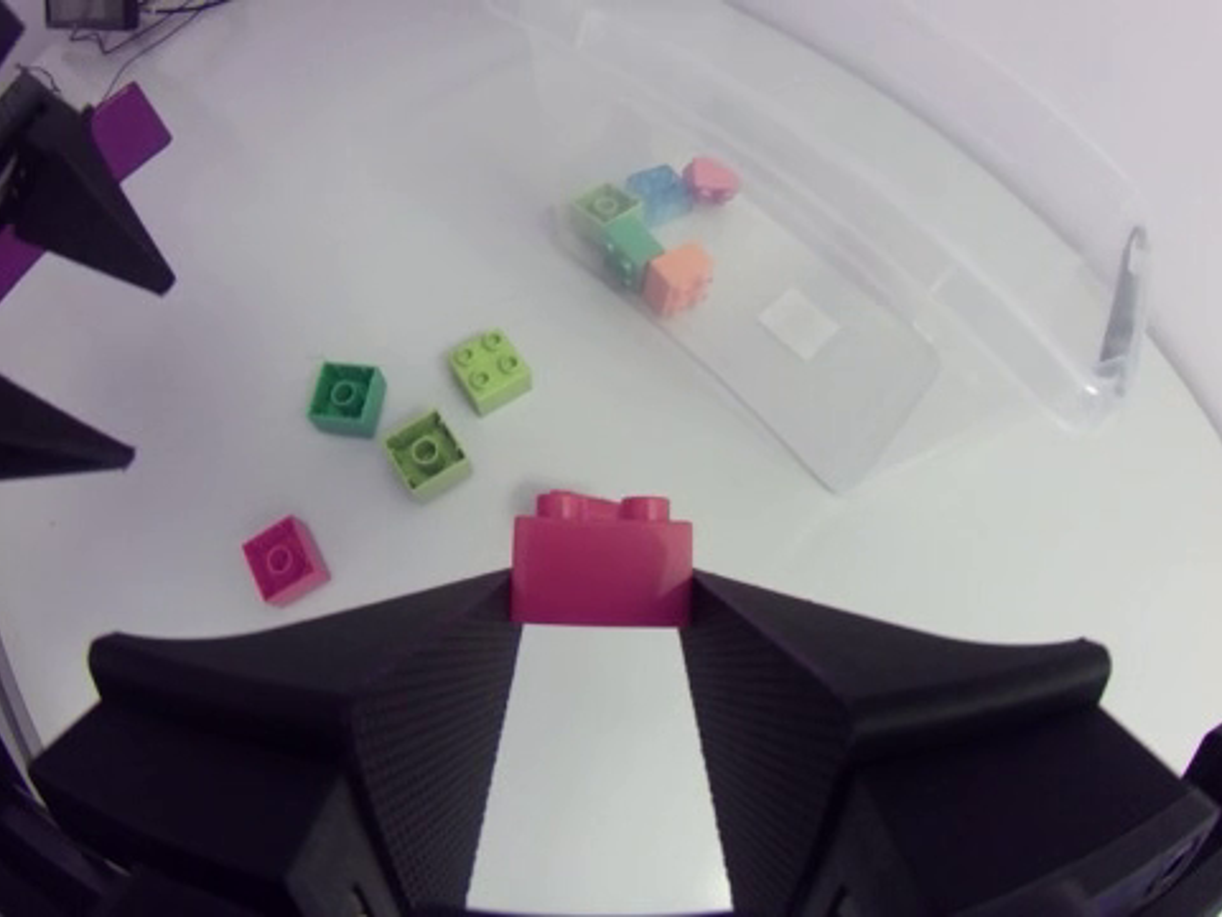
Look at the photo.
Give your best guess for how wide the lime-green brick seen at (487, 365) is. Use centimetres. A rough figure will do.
3 centimetres
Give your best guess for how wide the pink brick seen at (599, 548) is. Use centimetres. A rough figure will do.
3 centimetres
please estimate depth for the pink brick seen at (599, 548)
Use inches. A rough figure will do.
4 inches
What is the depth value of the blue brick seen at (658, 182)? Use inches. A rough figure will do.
9 inches
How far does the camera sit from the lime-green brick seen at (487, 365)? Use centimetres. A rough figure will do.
28 centimetres
